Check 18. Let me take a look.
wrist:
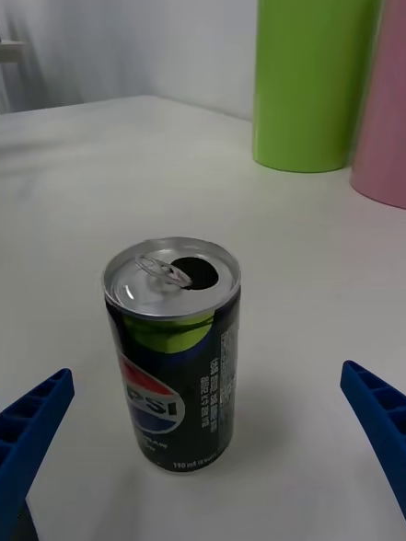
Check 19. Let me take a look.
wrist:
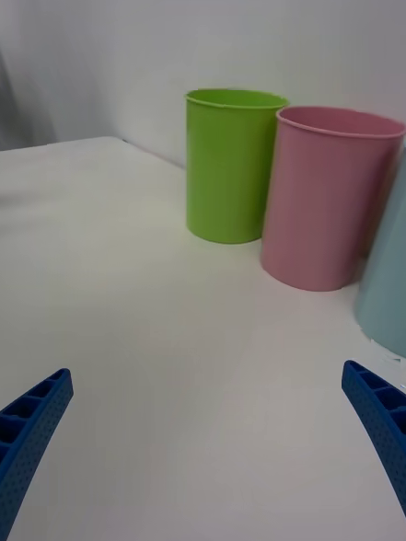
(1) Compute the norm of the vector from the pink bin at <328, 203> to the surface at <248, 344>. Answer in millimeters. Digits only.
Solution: 201
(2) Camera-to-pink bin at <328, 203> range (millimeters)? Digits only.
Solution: 450
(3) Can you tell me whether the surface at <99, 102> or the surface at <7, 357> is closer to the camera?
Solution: surface at <7, 357>
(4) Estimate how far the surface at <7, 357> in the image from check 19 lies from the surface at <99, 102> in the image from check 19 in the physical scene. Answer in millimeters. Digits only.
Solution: 925
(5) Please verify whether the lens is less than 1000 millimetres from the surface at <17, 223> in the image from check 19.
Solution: yes
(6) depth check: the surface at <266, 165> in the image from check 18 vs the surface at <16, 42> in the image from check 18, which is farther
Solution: surface at <16, 42> in the image from check 18
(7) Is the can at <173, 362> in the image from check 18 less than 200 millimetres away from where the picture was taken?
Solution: yes
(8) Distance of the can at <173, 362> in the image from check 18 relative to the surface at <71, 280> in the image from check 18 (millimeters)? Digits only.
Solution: 208
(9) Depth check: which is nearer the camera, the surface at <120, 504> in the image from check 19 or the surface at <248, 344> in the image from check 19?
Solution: surface at <120, 504> in the image from check 19
